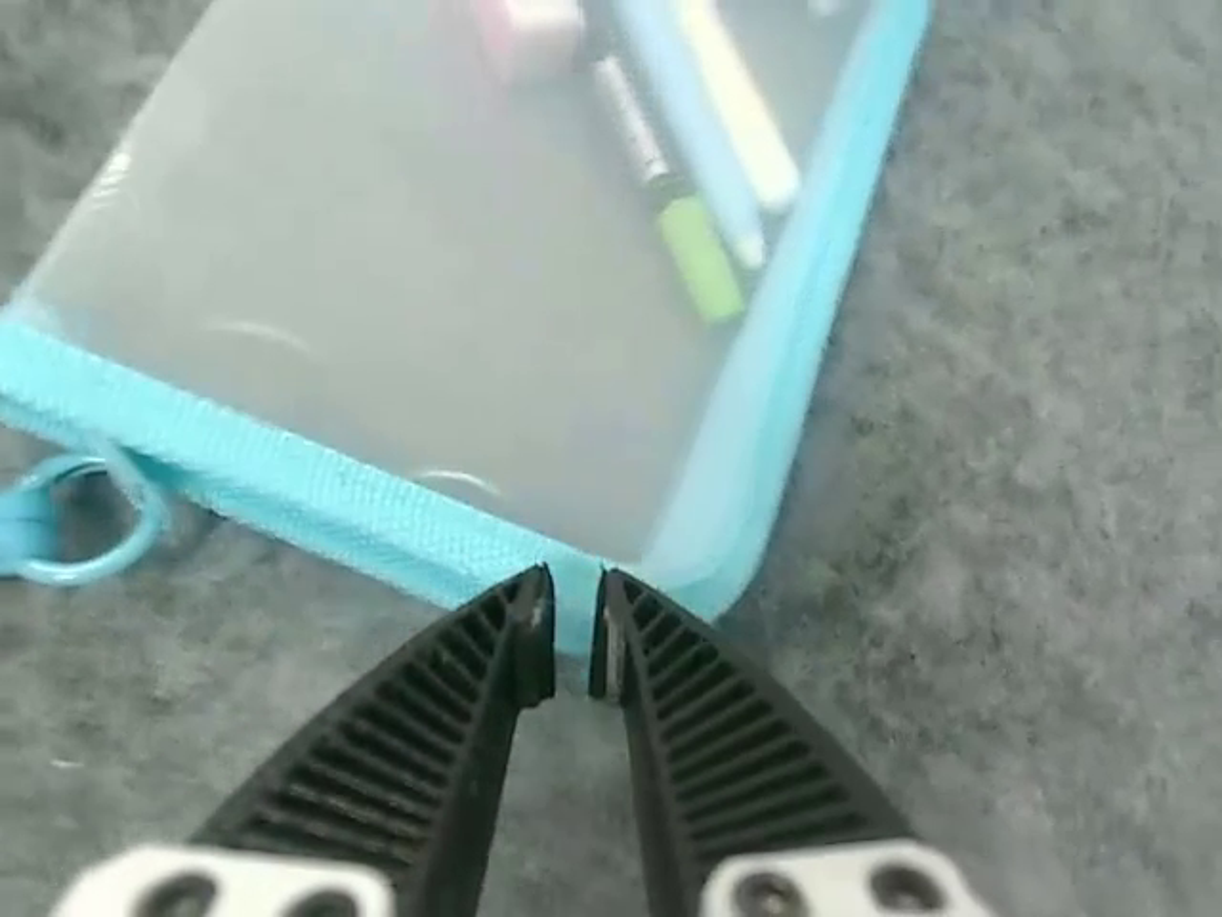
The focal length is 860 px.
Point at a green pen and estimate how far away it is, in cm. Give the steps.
Position in the image: (684, 224)
Endpoints: (608, 52), (727, 317)
Span in the image = √((727 − 608)² + (317 − 52)²) = 290 px
Actual span ≈ 6.6 cm
Depth = focal length × actual span / span in the image = 860 × 6.6 / 290 = 19.6 cm
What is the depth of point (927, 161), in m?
0.20
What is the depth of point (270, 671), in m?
0.14
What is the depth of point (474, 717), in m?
0.10
